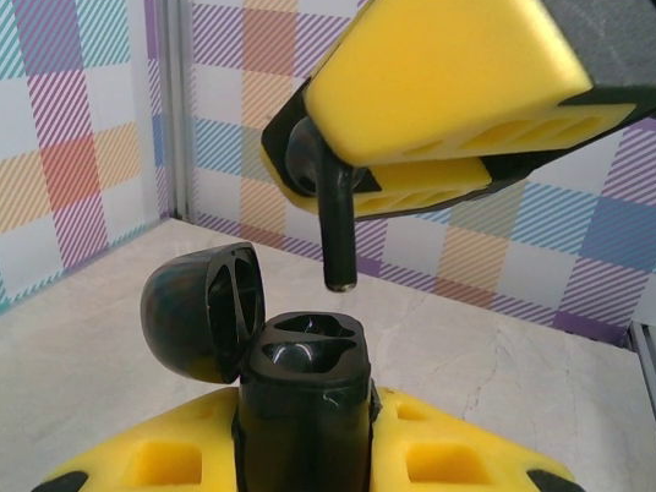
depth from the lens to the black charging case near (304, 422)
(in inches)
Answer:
2.6 inches
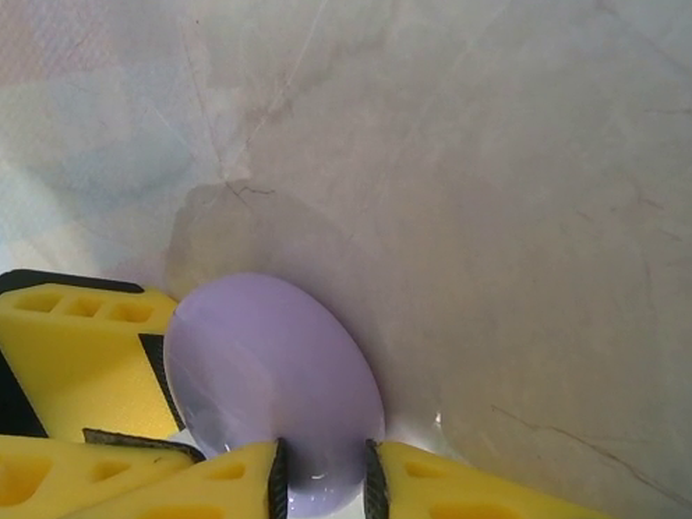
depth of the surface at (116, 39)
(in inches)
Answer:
4.6 inches
